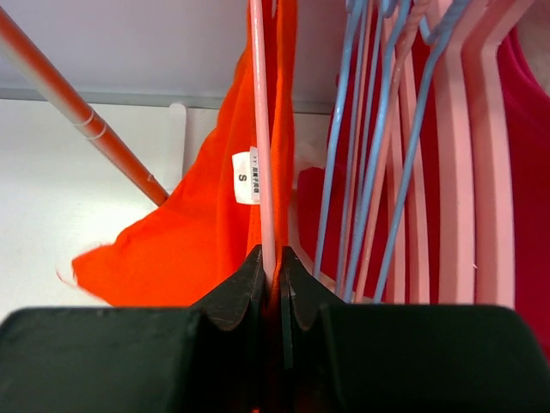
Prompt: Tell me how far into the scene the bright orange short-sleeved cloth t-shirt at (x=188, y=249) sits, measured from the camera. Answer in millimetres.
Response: 489 mm

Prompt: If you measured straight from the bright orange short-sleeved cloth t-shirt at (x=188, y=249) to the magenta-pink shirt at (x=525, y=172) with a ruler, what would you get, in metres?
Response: 0.403 m

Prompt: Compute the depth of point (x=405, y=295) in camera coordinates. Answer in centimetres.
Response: 21.9 cm

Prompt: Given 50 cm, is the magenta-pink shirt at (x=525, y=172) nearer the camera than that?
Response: yes

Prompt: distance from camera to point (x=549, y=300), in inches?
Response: 9.0 in

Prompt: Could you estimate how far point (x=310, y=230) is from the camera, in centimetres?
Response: 45.7 cm

